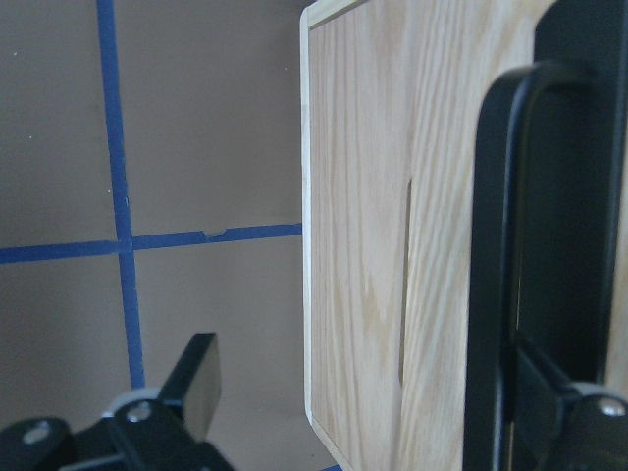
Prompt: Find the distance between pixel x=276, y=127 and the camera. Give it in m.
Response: 0.334 metres

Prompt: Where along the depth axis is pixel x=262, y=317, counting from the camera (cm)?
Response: 36.0 centimetres

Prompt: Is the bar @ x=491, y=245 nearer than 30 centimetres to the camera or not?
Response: yep

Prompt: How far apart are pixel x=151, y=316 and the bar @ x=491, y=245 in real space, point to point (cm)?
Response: 26.5 centimetres

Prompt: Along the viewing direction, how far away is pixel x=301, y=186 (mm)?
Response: 352 millimetres

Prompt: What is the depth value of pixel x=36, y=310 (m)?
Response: 0.293 metres

